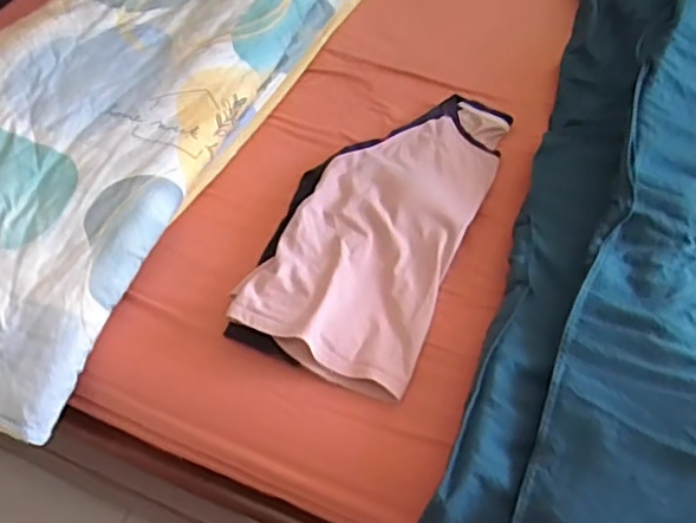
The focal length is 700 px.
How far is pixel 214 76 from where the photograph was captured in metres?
1.068

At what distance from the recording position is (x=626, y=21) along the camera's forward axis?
1.185m

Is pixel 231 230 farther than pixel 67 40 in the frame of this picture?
No

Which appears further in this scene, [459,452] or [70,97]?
[70,97]

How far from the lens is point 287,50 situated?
1.204m

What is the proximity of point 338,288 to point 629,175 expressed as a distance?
1.318 ft

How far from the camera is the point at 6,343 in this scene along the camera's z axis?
0.862 m

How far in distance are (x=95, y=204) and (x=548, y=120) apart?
27.74 inches

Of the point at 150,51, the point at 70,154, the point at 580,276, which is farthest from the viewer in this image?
the point at 150,51

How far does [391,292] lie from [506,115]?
1.294ft

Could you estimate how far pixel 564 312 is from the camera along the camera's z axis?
817 mm

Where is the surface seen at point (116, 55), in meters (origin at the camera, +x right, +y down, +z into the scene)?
(-0.373, -0.332, 1.120)

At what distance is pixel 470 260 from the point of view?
3.148ft

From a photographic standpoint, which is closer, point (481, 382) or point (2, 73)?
point (481, 382)

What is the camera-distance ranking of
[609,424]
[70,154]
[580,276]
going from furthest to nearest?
1. [70,154]
2. [580,276]
3. [609,424]

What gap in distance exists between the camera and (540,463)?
0.728 metres

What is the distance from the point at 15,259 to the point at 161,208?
0.637 feet

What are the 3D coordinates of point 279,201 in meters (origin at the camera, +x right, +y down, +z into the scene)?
(-0.104, -0.090, 1.053)

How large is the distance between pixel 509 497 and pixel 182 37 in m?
0.864

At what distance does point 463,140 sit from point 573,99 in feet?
0.672

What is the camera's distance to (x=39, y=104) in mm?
1040

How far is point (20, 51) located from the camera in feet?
3.610

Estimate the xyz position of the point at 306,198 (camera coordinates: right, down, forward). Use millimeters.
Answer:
(-59, -90, 992)
